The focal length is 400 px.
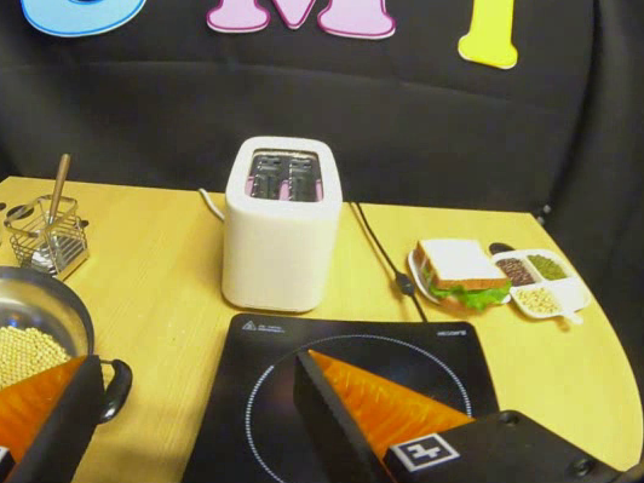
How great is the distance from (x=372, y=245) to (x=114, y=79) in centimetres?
61.9

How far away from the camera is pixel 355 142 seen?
2.653 feet

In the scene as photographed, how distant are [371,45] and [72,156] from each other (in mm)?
709

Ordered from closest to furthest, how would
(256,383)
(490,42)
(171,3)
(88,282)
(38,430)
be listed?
(38,430), (256,383), (88,282), (171,3), (490,42)

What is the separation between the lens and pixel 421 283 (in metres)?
0.550

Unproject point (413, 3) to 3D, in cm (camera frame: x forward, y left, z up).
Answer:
(64.3, -22.9, 51.6)

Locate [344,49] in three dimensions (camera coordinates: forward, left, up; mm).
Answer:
(688, -68, 417)

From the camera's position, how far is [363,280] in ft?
1.839

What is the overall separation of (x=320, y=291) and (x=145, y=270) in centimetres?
25.0

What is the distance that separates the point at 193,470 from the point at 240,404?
81mm

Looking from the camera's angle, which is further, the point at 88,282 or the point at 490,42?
the point at 490,42

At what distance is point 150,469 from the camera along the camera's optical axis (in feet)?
0.895

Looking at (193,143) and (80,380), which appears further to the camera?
(193,143)

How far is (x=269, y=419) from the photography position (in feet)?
1.001

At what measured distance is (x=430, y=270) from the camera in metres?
0.541

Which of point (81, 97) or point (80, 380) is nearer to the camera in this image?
point (80, 380)

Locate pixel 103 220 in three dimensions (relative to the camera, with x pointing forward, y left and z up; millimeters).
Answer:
(606, 377, 34)

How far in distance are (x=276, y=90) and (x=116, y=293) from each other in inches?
20.82

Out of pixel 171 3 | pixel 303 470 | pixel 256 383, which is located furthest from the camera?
pixel 171 3

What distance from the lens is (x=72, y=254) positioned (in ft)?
1.515

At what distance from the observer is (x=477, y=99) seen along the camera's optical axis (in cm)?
78.1

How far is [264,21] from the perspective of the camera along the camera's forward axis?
0.633 meters

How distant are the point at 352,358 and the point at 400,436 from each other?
289mm
